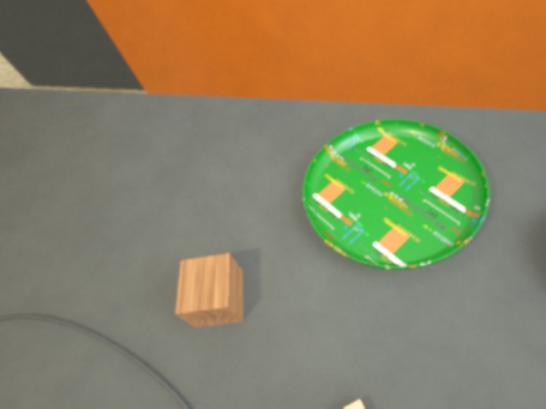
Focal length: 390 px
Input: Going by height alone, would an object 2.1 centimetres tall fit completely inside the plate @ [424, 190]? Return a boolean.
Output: false
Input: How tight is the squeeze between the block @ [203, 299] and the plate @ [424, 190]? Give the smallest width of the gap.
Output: around 7.9 centimetres
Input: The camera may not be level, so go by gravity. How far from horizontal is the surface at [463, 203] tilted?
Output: around 0 deg
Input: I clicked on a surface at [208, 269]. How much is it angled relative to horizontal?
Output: around 0 deg
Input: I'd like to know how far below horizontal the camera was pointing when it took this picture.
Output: around 55 deg
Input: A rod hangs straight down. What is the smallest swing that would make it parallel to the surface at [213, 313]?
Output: around 2 deg
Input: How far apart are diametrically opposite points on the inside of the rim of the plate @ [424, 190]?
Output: around 17.1 centimetres
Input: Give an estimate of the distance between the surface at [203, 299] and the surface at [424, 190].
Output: around 23.3 centimetres
